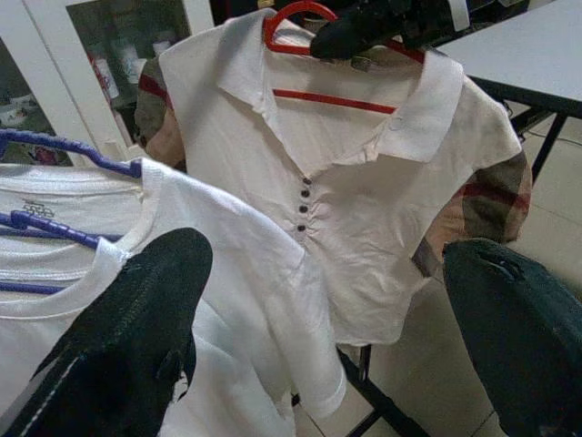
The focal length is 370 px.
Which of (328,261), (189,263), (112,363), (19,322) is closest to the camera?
(112,363)

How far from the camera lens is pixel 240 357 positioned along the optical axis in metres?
0.33

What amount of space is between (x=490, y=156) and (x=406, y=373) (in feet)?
2.45

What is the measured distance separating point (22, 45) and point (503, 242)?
88.2cm

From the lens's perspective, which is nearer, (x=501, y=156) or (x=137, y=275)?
(x=137, y=275)

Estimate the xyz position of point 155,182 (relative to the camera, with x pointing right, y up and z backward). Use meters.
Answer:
(-0.088, 0.023, -0.236)

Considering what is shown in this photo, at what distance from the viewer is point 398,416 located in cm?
84.9

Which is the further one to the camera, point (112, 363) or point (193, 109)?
point (193, 109)

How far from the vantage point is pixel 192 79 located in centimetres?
39.5

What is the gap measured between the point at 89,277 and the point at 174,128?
251 millimetres

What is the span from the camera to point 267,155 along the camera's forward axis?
0.43 m

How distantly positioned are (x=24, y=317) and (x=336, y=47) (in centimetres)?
32.1

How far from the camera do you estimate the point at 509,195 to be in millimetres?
356

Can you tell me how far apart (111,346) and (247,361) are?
303 millimetres

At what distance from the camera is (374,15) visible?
0.28 m

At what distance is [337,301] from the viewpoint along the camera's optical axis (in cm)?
53.7

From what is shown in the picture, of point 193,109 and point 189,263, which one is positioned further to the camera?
point 193,109

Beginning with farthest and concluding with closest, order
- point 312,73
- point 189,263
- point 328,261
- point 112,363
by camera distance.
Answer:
1. point 328,261
2. point 312,73
3. point 189,263
4. point 112,363

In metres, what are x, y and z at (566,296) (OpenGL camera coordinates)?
(0.051, -0.014, -0.067)

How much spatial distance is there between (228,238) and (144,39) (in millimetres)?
818

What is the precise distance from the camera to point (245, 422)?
355 mm

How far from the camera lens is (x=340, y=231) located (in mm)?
474

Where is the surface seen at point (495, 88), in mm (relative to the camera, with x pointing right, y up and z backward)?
(237, 151, -427)
